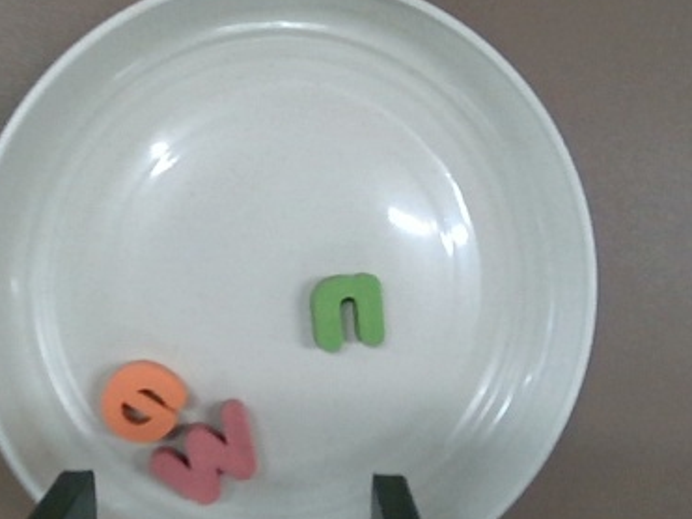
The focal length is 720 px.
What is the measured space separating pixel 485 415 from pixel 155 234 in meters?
0.127

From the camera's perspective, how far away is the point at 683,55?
0.278m

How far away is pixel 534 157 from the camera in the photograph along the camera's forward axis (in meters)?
0.243

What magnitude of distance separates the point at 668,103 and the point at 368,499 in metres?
0.182

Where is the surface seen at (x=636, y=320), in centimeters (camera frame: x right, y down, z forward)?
(10.7, 2.2, 27.7)

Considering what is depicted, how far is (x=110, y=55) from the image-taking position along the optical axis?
0.685 feet

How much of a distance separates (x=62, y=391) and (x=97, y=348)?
0.056 feet

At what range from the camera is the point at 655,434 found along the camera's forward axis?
28.1 centimetres

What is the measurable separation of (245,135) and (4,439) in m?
0.119

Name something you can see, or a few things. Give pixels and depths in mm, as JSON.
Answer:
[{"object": "beige plate", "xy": [467, 133], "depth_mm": 245}]

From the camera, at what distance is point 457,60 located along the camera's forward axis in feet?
0.773

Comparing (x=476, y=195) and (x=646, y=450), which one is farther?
(x=646, y=450)

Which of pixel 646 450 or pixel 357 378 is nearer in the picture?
pixel 357 378

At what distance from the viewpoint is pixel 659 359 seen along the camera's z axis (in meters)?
0.280

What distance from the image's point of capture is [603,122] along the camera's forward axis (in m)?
0.272

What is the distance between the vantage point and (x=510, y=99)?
0.781 ft

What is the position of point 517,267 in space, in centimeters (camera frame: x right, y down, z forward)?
(5.8, 0.3, 25.2)

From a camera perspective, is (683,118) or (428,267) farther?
(683,118)
